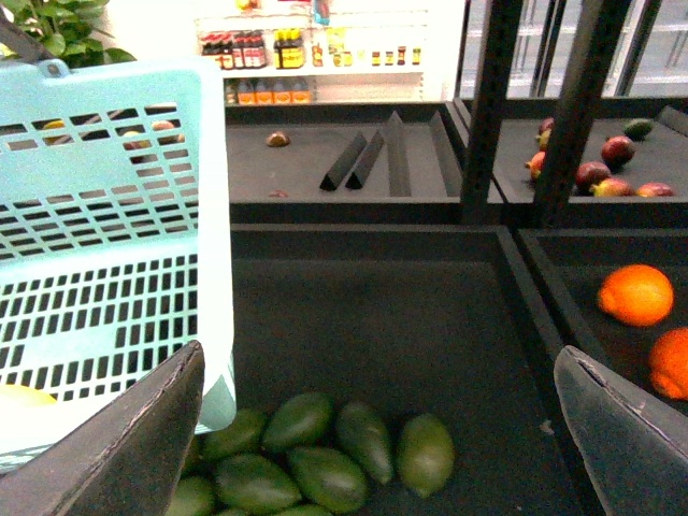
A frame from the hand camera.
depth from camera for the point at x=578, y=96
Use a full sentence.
The depth of the point at x=578, y=96 is 26.3 in.

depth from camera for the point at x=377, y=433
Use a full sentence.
The depth of the point at x=377, y=433 is 19.0 in.

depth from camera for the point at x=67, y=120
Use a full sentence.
The depth of the point at x=67, y=120 is 13.7 in.

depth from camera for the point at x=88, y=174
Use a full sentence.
The depth of the point at x=88, y=174 is 15.4 in.

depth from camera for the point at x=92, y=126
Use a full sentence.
The depth of the point at x=92, y=126 is 14.0 in.

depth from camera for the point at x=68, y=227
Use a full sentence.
The depth of the point at x=68, y=227 is 17.1 in.

